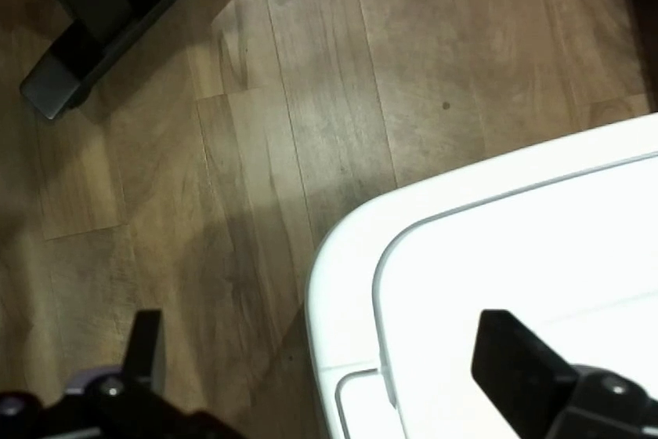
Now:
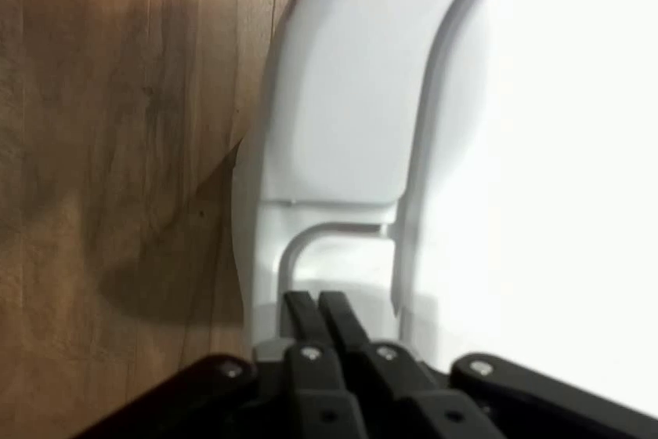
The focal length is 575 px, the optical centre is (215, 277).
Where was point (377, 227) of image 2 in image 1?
[375, 369]
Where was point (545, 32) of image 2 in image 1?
[417, 275]
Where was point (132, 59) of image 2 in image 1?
[214, 260]
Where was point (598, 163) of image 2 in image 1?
[462, 320]
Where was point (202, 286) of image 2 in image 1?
[305, 415]
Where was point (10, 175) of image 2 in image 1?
hidden
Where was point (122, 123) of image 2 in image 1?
[216, 306]
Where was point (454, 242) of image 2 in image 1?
[409, 369]
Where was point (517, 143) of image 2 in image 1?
[421, 321]
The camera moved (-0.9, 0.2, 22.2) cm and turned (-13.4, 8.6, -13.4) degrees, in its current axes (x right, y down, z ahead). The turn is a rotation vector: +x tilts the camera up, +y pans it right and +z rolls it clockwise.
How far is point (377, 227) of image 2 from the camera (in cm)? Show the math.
In image 1: (375, 369)
Lens distortion: small
With the camera's turn undone = (375, 369) rotated by (13.4, -8.6, 13.4) degrees = (275, 257)
Shift in x = 275 − 377 = -102 px
Pixels from centre = 275 − 215 = 60 px
Depth = (focal length × move right − pixels from centre × move ahead) ÷ shift = (575 × (-0.9) − 60 × 22.2) ÷ (-102) = (-517.5 − 1332) ÷ (-102) = -1849.5 ÷ (-102) = 18.1 cm
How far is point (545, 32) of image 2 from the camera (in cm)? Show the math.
In image 1: (417, 275)
Lens distortion: small
With the camera's turn undone = (417, 275) rotated by (13.4, -8.6, 13.4) degrees = (338, 178)
Shift in x = 338 − 545 = -207 px
Pixels from centre = 338 − 215 = 123 px
Depth = (focal length × move right − pixels from centre × move ahead) ÷ shift = (575 × (-0.9) − 123 × 22.2) ÷ (-207) = (-517.5 − 2730.6) ÷ (-207) = -3248.1 ÷ (-207) = 15.7 cm
